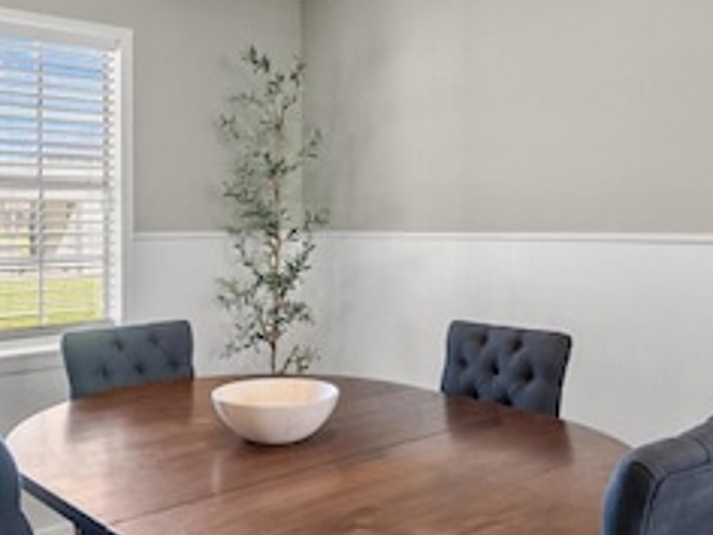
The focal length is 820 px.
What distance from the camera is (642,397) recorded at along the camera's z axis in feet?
9.68

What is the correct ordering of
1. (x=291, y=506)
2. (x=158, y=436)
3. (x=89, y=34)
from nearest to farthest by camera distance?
(x=291, y=506), (x=158, y=436), (x=89, y=34)

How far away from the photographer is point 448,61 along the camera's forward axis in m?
3.64

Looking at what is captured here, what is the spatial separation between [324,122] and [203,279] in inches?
41.1

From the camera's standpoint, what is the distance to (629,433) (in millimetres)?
2996

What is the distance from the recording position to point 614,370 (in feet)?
9.93

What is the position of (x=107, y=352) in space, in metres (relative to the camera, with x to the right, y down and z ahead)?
(-0.90, 0.30, 2.96)

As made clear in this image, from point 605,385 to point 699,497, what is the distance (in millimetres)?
1760

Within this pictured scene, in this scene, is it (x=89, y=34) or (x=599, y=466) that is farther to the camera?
(x=89, y=34)

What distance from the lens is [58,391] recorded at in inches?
140

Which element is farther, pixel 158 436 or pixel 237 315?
pixel 237 315

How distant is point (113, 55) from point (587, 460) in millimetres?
2833

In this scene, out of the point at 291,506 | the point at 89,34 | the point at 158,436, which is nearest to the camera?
the point at 291,506

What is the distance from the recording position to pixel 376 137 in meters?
4.01

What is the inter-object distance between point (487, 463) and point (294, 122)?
9.22 ft

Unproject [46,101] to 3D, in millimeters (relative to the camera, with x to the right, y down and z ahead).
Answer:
(-1358, -735, 3556)

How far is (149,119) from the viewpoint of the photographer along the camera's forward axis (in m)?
3.82

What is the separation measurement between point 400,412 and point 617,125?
1.38 metres

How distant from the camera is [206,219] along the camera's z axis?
4048mm

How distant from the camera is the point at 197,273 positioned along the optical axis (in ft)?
13.2

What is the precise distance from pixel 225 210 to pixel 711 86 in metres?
2.34

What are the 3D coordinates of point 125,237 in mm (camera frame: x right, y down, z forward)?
(-1063, -146, 3753)
